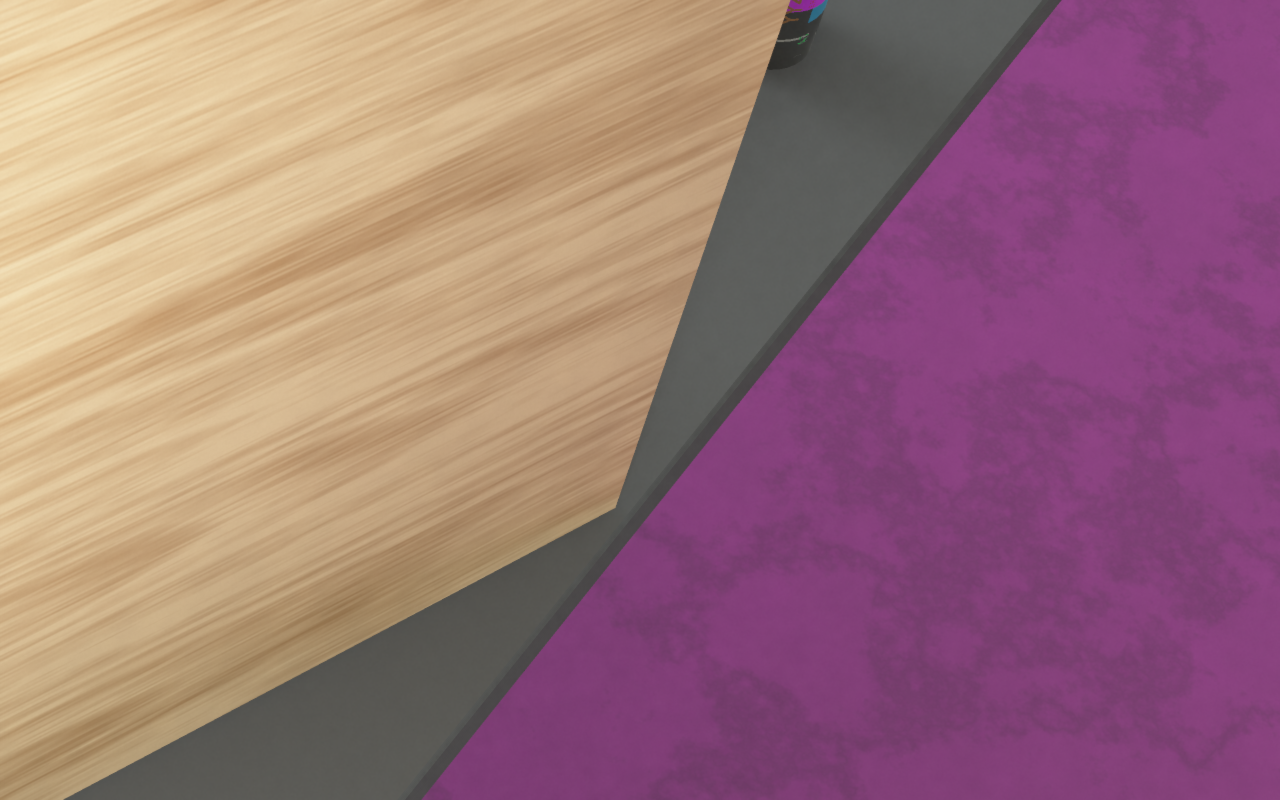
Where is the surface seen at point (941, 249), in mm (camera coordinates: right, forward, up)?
(206, 2536, 103)

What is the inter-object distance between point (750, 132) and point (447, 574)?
1.021ft

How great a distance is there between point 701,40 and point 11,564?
0.977 feet

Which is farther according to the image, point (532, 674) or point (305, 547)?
point (532, 674)

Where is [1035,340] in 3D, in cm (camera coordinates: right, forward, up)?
(26.7, 250.4, 4.0)

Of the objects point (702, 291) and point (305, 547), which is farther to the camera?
point (702, 291)

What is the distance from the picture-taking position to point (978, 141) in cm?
260.5

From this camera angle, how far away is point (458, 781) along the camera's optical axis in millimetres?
2200

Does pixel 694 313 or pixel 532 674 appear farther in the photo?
pixel 532 674

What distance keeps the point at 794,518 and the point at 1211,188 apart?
1.498 feet

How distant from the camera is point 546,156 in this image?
128.2 cm

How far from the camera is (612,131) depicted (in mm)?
1300

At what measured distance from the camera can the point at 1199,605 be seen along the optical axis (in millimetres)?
2395

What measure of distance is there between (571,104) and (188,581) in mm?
233

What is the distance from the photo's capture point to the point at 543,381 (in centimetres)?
141.7

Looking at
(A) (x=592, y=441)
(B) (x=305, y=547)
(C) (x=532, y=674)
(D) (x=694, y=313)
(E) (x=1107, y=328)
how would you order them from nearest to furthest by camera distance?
1. (B) (x=305, y=547)
2. (A) (x=592, y=441)
3. (D) (x=694, y=313)
4. (C) (x=532, y=674)
5. (E) (x=1107, y=328)

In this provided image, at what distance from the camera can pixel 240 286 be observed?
1.212 metres

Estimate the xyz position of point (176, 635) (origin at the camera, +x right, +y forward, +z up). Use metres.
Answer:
(-0.172, 1.374, -0.087)

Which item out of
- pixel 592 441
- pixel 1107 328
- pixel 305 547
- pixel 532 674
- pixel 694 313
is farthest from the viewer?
pixel 1107 328

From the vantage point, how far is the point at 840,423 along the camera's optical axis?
2.425 m

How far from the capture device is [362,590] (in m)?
1.452

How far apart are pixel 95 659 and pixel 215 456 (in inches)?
4.18
